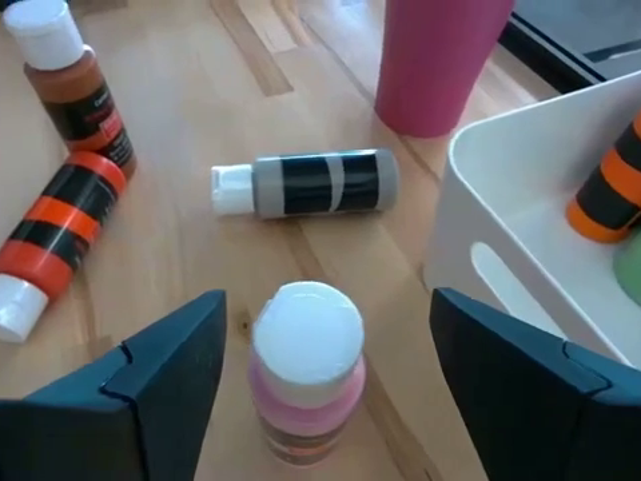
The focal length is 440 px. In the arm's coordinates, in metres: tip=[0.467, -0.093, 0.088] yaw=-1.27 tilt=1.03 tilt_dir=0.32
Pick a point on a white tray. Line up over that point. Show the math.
White tray: at (509, 254)
Going straight down, the gripper lands at: (339, 310)
Error right in the image ≈ 0.059 m
Error up in the image ≈ 0.033 m
Image right, in the arm's axes = (cos(yaw), sin(yaw)) = (cos(-1.27), sin(-1.27)) = (0.296, -0.955)
Image up, in the arm's axes = (-sin(yaw), cos(yaw)) = (0.955, 0.296)
Move = error right × image right + error up × image up = 0.059 × (0.296, -0.955) + 0.033 × (0.955, 0.296) = (0.049, -0.047) m
Target = tip + move = (0.467, -0.093) + (0.049, -0.047) = (0.516, -0.140) m
Distance to move = √(0.049² + (-0.047)²) = 0.068 m
Lined up before the move (within 0.02 m)? 0.068 ≥ 0.02, so no
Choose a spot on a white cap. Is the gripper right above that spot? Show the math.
White cap: at (2, 314)
Going straight down, the gripper lands at: (339, 310)
Error right in the image ≈ -0.140 m
Error up in the image ≈ 0.034 m
Image right, in the arm's axes = (cos(yaw), sin(yaw)) = (cos(-1.27), sin(-1.27)) = (0.296, -0.955)
Image up, in the arm's axes = (-sin(yaw), cos(yaw)) = (0.955, 0.296)
Move = error right × image right + error up × image up = -0.140 × (0.296, -0.955) + 0.034 × (0.955, 0.296) = (-0.009, 0.144) m
Target = tip + move = (0.467, -0.093) + (-0.009, 0.144) = (0.458, 0.051) m
Distance to move = √((-0.009)² + 0.144²) = 0.144 m
Lined up (within 0.02 m)? 0.144 ≥ 0.02, so no
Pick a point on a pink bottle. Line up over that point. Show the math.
Pink bottle: at (441, 32)
Going straight down, the gripper lands at: (339, 310)
Error right in the image ≈ 0.065 m
Error up in the image ≈ 0.176 m
Image right, in the arm's axes = (cos(yaw), sin(yaw)) = (cos(-1.27), sin(-1.27)) = (0.296, -0.955)
Image up, in the arm's axes = (-sin(yaw), cos(yaw)) = (0.955, 0.296)
Move = error right × image right + error up × image up = 0.065 × (0.296, -0.955) + 0.176 × (0.955, 0.296) = (0.187, -0.010) m
Target = tip + move = (0.467, -0.093) + (0.187, -0.010) = (0.654, -0.103) m
Distance to move = √(0.187² + (-0.010)²) = 0.187 m
Lined up before the move (within 0.02 m)? 0.187 ≥ 0.02, so no
